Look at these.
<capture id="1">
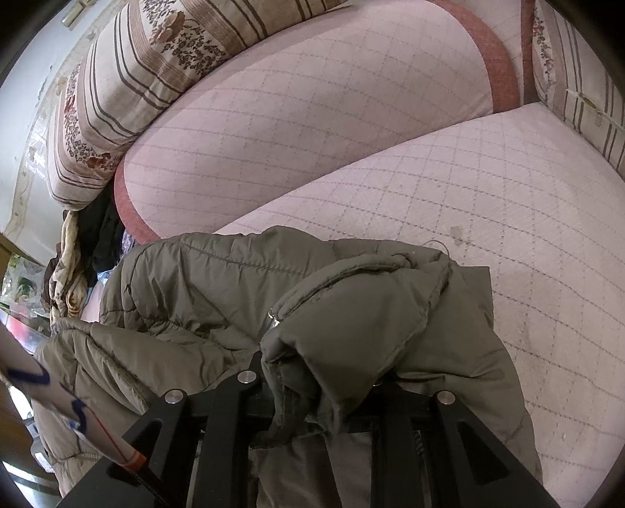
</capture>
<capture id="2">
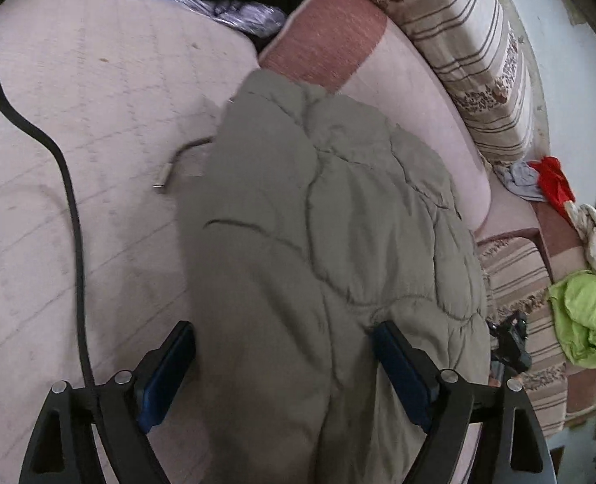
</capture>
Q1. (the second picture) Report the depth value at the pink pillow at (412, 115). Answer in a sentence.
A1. Measured from the camera, the pink pillow at (412, 115) is 34.8 centimeters away.

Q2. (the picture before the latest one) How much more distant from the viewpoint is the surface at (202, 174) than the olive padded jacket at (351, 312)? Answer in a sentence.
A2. The depth of the surface at (202, 174) exceeds that of the olive padded jacket at (351, 312) by 22.5 centimeters.

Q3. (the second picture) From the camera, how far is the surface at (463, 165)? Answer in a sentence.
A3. The camera's distance to the surface at (463, 165) comes out to 45.9 centimeters.

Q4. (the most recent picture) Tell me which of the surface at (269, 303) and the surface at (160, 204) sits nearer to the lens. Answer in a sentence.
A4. In the comparison between the surface at (269, 303) and the surface at (160, 204), the closer to the camera is the surface at (269, 303).

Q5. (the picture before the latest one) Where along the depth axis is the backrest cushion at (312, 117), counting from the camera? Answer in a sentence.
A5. Seen from the camera, the backrest cushion at (312, 117) lies at a depth of 26.3 centimeters.

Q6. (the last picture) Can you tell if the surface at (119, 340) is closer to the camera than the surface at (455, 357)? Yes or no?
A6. Yes

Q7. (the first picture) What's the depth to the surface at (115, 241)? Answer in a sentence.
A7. The surface at (115, 241) is at a depth of 44.7 centimeters.

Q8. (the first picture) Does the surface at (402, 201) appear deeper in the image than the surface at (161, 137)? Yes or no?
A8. No

